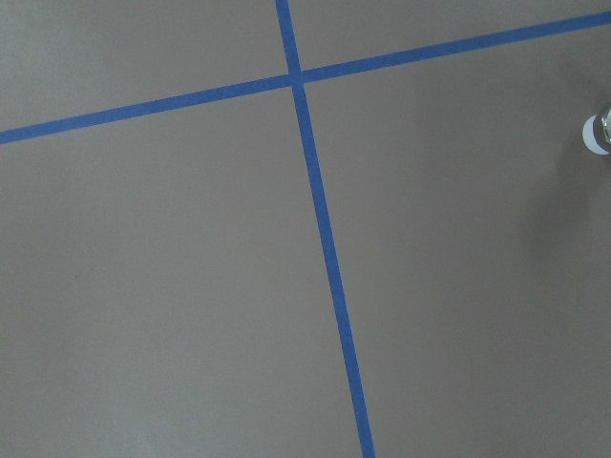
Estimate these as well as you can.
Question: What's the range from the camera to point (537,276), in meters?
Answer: Approximately 0.360 meters.

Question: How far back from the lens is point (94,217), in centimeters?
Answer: Approximately 36.5 centimeters.

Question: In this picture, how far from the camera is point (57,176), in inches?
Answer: Approximately 14.3 inches.

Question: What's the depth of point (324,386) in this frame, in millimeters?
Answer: Approximately 365 millimeters.

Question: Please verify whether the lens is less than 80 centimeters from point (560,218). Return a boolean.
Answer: True

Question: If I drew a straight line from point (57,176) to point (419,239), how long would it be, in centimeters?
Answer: Approximately 30.1 centimeters.

